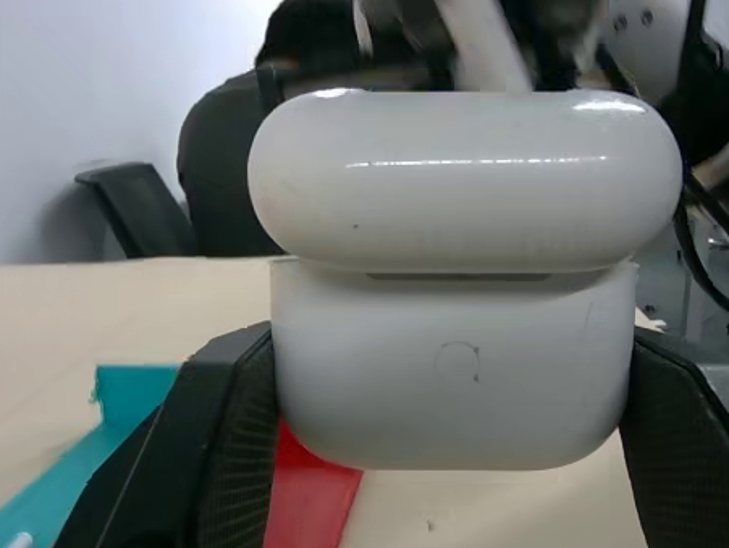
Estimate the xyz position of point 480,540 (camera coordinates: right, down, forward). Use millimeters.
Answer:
(47, 109, 251)

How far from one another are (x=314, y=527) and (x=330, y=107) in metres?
0.205

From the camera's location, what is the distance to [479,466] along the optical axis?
85 mm

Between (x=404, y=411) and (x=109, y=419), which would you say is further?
(x=109, y=419)

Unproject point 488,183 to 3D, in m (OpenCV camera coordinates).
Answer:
(0.014, -0.011, 0.074)

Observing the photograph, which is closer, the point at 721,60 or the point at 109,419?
the point at 721,60

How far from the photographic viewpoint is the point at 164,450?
6.6cm

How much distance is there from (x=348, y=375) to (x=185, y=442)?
0.024 m

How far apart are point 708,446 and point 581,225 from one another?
1.12 inches

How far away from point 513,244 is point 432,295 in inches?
0.50

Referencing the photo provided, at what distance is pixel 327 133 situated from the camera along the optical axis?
0.079 meters

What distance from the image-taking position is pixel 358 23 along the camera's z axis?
0.586 feet

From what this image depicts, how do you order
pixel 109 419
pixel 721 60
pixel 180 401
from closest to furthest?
pixel 180 401
pixel 721 60
pixel 109 419

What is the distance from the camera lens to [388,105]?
0.082 m

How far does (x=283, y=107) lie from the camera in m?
0.086

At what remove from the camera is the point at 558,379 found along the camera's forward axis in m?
0.080

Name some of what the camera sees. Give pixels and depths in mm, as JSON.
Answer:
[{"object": "white case", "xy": [455, 278], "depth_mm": 82}]

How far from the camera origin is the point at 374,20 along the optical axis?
170 mm
